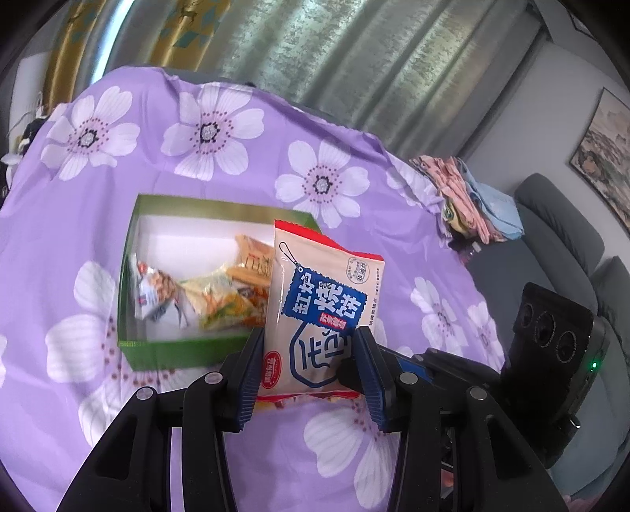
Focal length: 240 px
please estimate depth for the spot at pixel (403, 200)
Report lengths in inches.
approximately 24.8 in

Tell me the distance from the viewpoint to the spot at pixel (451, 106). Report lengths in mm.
approximately 926 mm

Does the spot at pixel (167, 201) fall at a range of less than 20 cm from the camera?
no

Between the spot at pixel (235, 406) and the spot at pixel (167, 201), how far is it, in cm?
approximately 28.7 cm

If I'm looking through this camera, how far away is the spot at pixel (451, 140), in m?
approximately 1.094 m

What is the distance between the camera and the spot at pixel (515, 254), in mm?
approximately 683 mm

